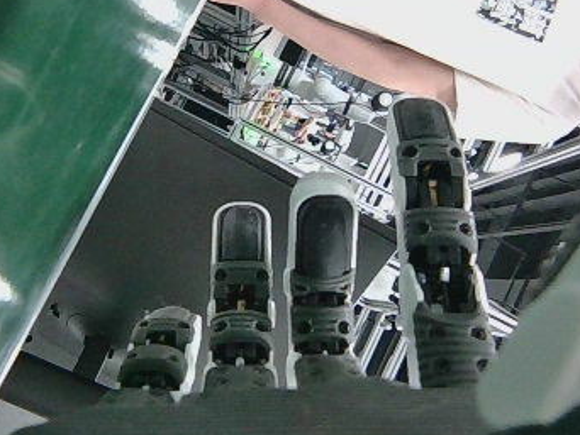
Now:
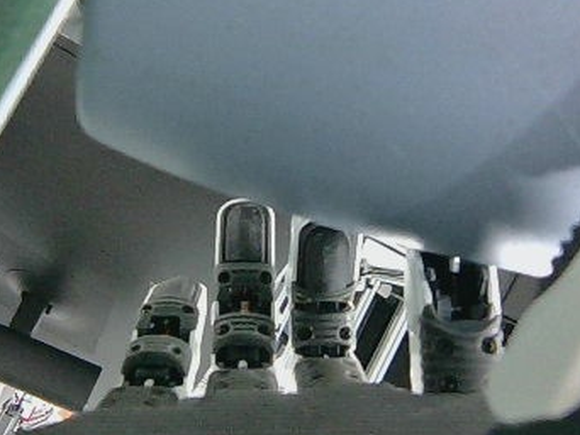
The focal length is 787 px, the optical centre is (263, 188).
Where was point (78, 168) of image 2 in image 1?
[143, 212]
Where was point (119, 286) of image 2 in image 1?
hidden
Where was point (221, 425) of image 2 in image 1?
on the gripper
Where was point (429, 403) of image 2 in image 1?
on the gripper
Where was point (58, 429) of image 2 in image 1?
on the gripper
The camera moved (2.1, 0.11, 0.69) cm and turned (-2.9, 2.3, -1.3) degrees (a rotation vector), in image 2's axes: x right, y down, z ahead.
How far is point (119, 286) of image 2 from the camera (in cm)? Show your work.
Same point in image 1: hidden, so can't triangulate
Depth ≈ 61.7 cm
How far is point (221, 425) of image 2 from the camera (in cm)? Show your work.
Same point in image 1: it moves with the camera, so can't triangulate
Depth ≈ 8.9 cm
